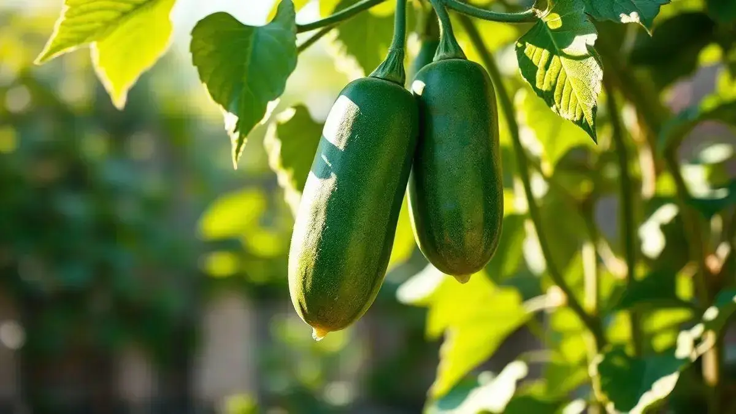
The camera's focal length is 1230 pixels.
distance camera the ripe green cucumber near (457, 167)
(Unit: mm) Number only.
706
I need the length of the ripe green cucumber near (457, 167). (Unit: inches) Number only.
5.1
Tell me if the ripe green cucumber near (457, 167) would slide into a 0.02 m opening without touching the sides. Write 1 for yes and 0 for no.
0
